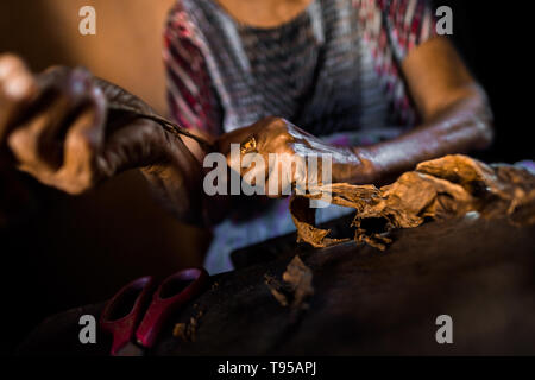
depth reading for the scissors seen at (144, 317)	288 millimetres
